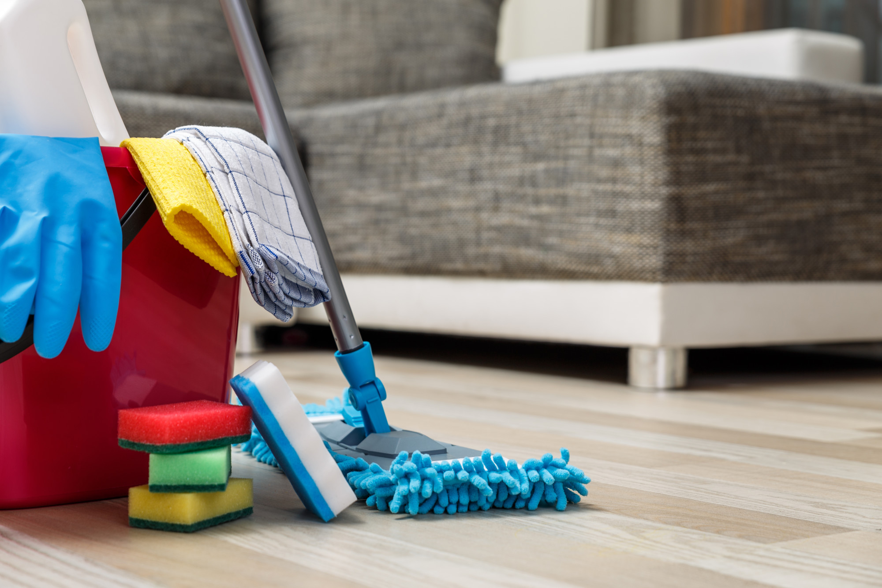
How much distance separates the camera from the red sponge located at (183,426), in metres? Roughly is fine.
1.2 meters from the camera.

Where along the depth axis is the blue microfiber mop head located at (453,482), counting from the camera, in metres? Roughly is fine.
Somewhere near 1.3 meters.

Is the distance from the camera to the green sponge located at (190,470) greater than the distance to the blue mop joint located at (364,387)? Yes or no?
No

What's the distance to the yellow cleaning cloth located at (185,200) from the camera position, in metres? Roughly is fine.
About 1.2 meters.

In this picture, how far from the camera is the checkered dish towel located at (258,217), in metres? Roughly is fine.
It's roughly 1.3 meters from the lens.

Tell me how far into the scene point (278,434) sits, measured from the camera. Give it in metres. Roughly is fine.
1.3 meters or so.

